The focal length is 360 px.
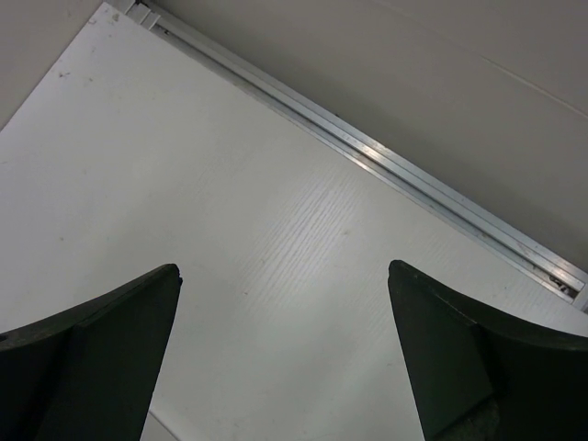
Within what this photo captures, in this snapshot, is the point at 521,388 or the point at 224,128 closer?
the point at 521,388

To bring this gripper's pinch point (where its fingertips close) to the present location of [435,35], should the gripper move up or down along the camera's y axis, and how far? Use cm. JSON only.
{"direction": "up", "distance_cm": 14.3}

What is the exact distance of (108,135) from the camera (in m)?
0.438

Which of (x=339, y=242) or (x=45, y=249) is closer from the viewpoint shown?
(x=339, y=242)

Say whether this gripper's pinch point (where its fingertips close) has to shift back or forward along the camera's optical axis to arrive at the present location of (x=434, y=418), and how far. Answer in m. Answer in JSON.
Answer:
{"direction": "back", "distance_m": 0.047}

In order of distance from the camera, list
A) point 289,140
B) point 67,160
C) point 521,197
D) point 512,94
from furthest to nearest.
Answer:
point 67,160 → point 289,140 → point 521,197 → point 512,94

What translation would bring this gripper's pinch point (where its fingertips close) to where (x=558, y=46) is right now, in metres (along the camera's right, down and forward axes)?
(0.147, -0.115, 0.045)

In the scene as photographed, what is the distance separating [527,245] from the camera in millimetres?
372

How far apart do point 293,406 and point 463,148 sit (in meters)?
0.292

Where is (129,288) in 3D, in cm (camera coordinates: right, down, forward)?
(-5.2, 2.0, 11.2)

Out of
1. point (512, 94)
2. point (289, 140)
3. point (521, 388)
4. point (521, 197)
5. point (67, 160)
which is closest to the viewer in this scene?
point (521, 388)

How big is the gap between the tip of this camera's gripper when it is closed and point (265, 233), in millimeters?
238

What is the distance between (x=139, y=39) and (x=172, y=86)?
0.085 metres

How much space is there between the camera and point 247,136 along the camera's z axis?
0.409m

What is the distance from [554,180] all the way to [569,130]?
0.211ft

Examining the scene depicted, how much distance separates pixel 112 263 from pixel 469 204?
39.9cm

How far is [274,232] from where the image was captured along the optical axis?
384 mm

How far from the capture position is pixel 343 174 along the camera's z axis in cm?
38.5

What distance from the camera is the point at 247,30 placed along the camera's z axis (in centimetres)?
40.3

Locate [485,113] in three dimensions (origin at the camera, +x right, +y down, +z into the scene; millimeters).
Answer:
(142, -82, 270)

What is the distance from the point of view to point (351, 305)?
35.8 centimetres

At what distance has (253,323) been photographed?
37.0 cm

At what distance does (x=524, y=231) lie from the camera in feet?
1.289

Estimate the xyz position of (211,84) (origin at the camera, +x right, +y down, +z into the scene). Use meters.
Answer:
(-0.100, -0.165, 0.429)

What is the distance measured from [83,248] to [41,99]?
209 millimetres

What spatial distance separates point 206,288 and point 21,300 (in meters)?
0.226

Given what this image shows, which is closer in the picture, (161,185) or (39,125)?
(161,185)
